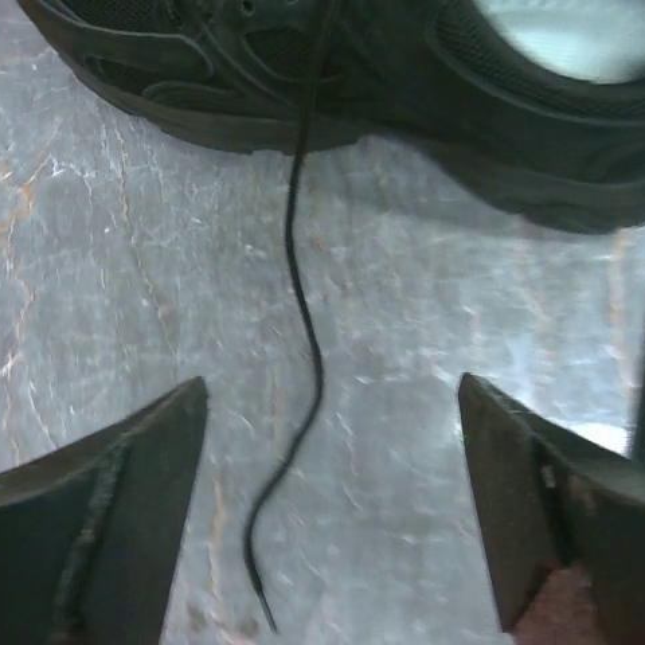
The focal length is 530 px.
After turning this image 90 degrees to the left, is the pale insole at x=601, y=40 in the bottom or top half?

top

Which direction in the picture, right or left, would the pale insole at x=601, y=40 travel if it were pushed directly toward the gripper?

left

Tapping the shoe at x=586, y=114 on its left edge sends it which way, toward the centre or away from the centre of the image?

away from the centre

